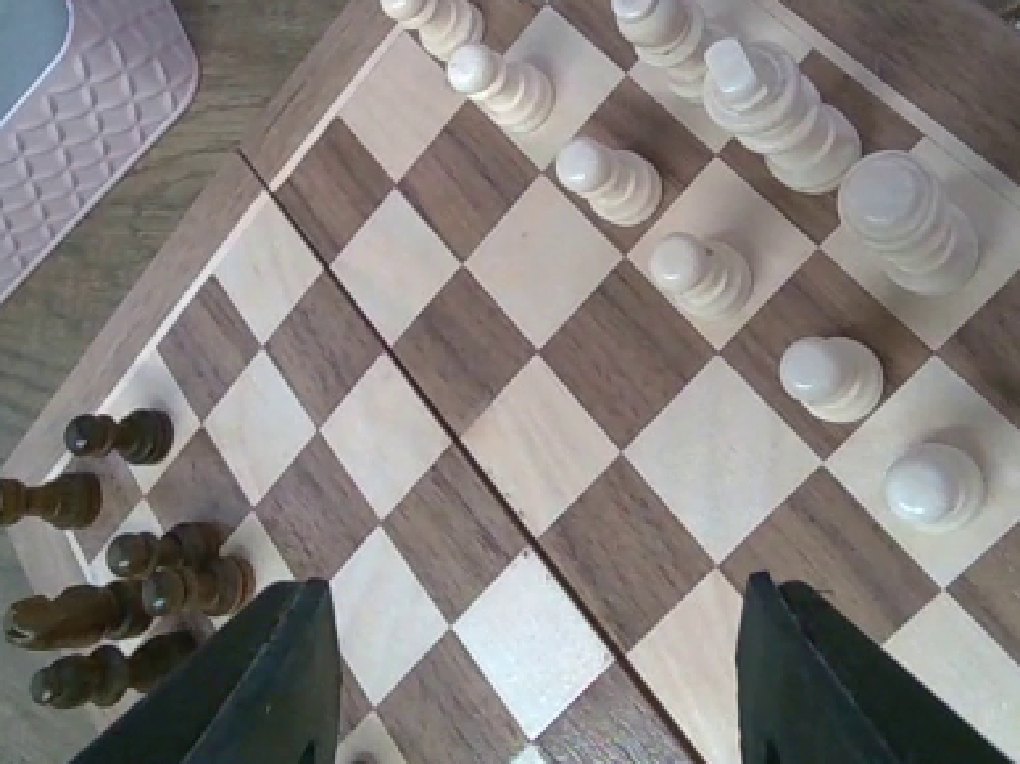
### Which is more close to camera, the pawn at 620,185 or the board at 415,364?
the pawn

### Estimate the pawn at 620,185's real width, not how big it looks in the image.
1.5 cm

### Could you work out the distance between the board at 415,364 and the pawn at 620,185?
7.1 cm

